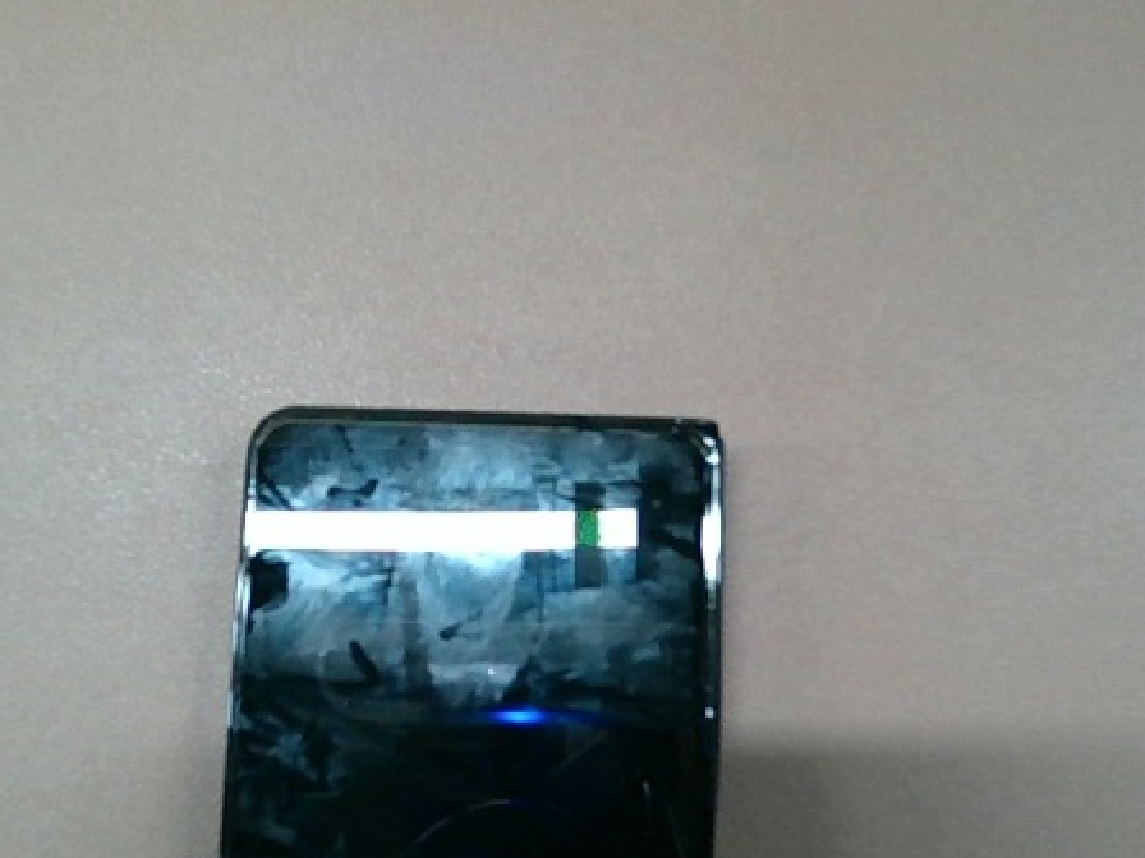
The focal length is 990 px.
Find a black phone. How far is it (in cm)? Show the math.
Pixel: (468, 803)
Opposite edges: (229, 778), (714, 793)
Span in the image = sqrt((714 - 229)**2 + (793 - 778)**2) = 485 px
Real span ~ 7.0 cm
Distance = focal length * real span / span in the image = 990 * 7.0 / 485 = 14.3 cm
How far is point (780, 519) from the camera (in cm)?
15.8
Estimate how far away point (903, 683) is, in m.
0.156
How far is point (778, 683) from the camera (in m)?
0.156
